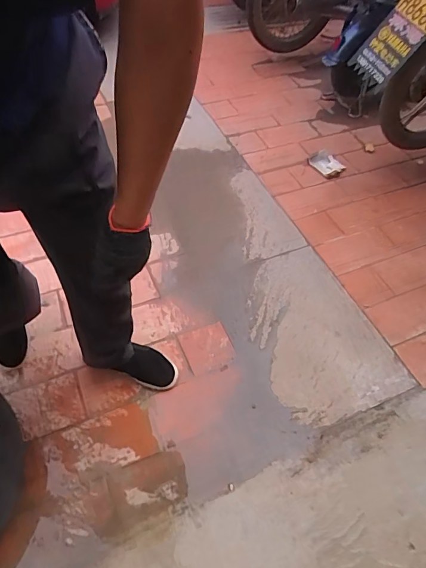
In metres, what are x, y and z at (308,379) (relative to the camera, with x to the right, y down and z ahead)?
(0.281, 0.281, 1.176)

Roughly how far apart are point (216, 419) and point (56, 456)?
41.7cm

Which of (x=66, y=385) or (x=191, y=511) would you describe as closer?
(x=191, y=511)

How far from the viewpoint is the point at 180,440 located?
1.05 metres

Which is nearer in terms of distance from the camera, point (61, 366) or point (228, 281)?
point (61, 366)

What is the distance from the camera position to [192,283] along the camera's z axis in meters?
1.37

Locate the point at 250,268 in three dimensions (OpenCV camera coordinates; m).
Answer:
(0.135, -0.056, 1.422)

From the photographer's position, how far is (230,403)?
1114mm

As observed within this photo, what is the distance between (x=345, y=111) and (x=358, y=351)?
1.43 metres

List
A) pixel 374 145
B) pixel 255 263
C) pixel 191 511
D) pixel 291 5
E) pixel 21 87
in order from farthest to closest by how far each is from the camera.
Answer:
pixel 291 5, pixel 374 145, pixel 255 263, pixel 191 511, pixel 21 87

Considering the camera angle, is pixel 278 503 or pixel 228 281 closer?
pixel 278 503

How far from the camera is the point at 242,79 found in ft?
7.69

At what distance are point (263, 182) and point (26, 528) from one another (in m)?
1.43

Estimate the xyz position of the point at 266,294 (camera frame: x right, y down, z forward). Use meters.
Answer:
(0.181, 0.035, 1.352)

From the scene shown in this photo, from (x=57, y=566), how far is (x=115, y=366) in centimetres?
44.4

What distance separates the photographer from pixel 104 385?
3.706 ft

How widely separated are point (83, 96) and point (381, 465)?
1075 mm

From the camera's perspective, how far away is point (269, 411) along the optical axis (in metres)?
1.11

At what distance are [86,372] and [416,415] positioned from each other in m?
0.95

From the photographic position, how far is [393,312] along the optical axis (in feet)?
4.40

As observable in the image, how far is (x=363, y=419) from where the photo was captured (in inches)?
43.60

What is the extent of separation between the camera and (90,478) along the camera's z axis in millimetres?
977

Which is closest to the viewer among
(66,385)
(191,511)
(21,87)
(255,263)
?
(21,87)
